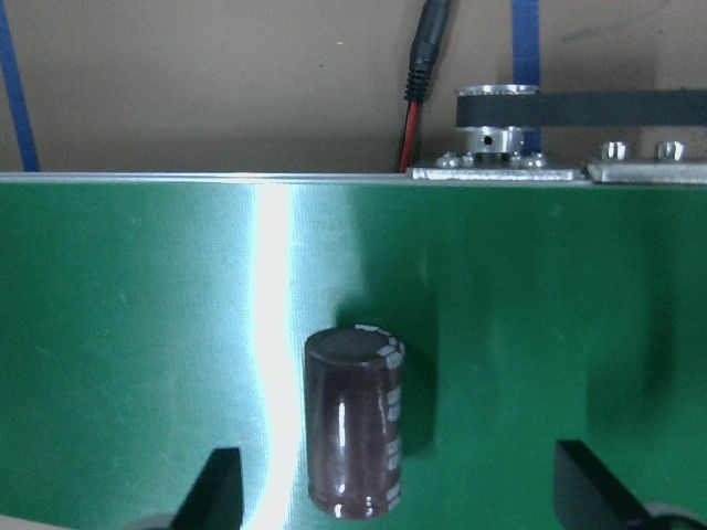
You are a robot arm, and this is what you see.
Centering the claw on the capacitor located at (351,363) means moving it 1.3 cm to the left and 3.4 cm up.
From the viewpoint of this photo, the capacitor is 14.0 cm away.
